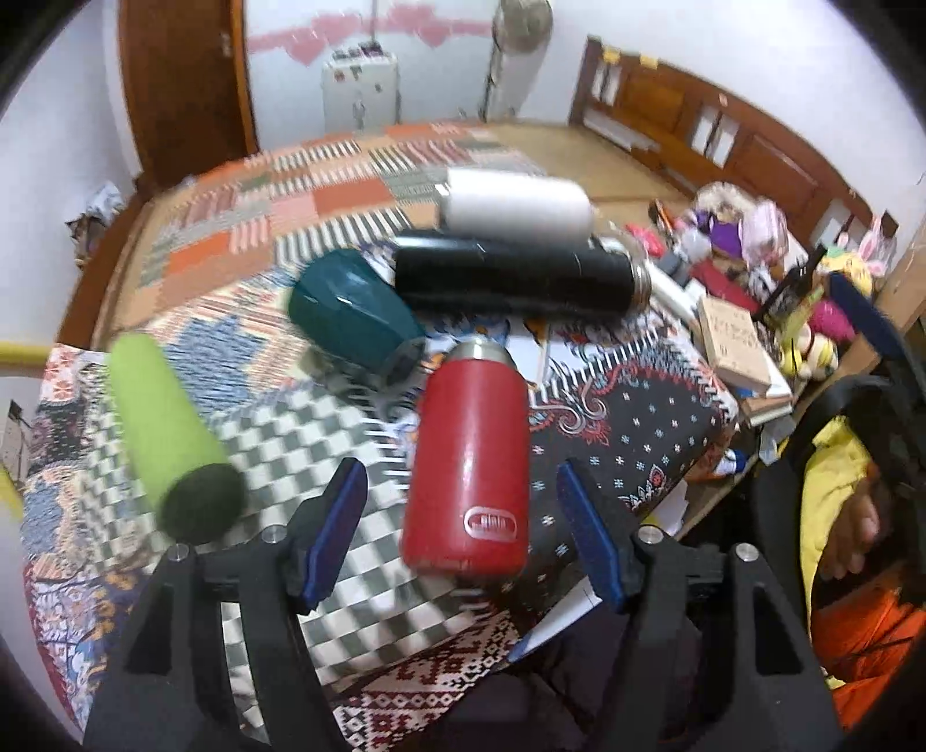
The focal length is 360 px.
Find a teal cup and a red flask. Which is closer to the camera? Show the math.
Teal cup: at (353, 319), depth ≈ 20.4 cm
Red flask: at (469, 457), depth ≈ 12.4 cm
Comparison: 12.4 < 20.4
Closer to the camera: red flask
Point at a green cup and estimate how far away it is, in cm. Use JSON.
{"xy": [168, 428], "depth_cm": 14.7}
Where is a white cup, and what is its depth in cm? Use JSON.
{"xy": [515, 203], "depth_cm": 27.5}
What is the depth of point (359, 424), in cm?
22.7
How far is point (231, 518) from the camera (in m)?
0.172
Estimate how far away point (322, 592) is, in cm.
6.7
